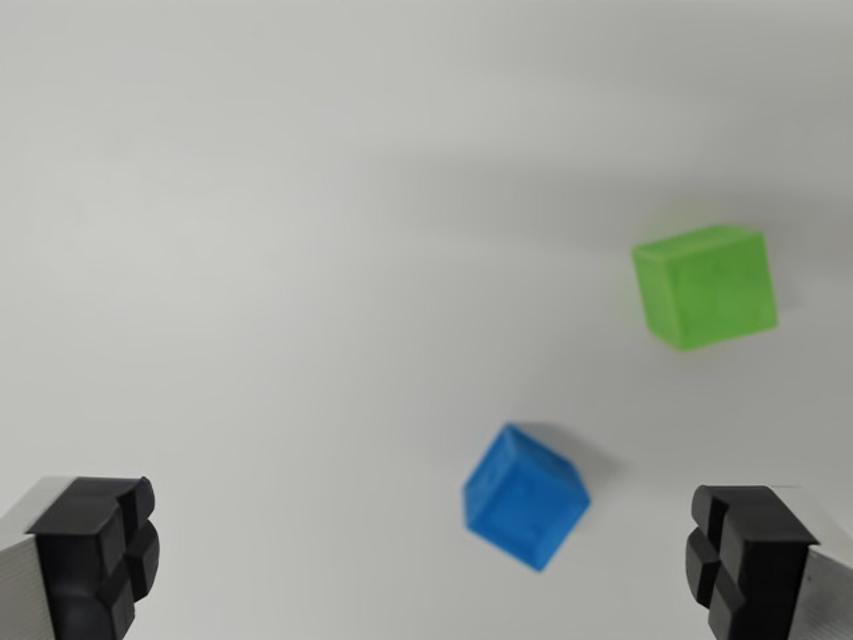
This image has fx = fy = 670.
Q: Suppose the image is mirrored so that its top and bottom trade places. Is the green cube at (707, 287) then on the right or left side?
A: right
Q: If we want the green cube at (707, 287) and the blue cube at (525, 494) less likely to touch, which way should the green cube at (707, 287) be nudged sideways in the picture, right or left?
A: right
Q: If you cropped rows off the bottom of the photo one at a time, which of the blue cube at (525, 494) or the green cube at (707, 287) would disappear first?
A: the blue cube
Q: Compared with the blue cube at (525, 494), does the green cube at (707, 287) have more room between it and the photo's top edge?
A: no
